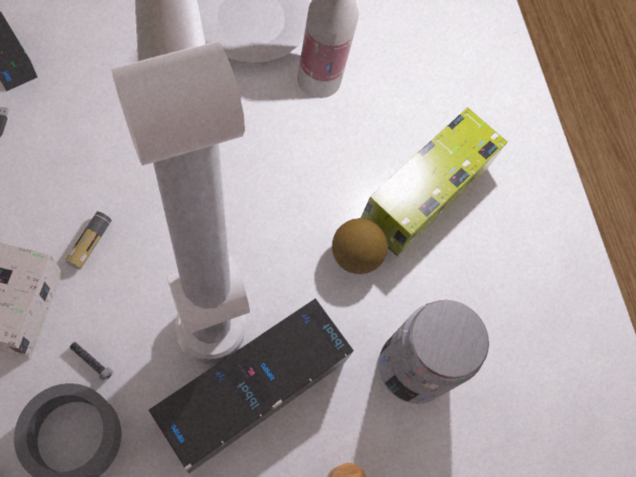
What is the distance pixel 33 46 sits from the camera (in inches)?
36.82

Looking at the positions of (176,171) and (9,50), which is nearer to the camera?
(176,171)

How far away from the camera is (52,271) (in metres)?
0.793

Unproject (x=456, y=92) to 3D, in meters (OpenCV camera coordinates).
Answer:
(0.189, -0.200, 0.988)

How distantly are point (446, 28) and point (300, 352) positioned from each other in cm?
53.4

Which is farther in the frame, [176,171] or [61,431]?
[61,431]

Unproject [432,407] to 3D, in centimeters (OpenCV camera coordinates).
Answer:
(13.2, 19.3, 82.7)

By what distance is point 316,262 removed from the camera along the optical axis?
874mm

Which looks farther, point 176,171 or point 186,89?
point 176,171

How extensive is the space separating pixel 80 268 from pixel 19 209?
0.368ft

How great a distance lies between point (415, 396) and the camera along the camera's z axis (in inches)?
30.73

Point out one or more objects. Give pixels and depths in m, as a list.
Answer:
- box (3,50): 0.883 m

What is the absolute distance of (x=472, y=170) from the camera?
0.861m

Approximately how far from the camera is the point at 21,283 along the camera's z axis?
758mm

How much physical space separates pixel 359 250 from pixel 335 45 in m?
0.246

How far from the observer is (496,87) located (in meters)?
0.998

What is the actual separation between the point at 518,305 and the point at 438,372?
0.237m

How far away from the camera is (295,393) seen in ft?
2.480
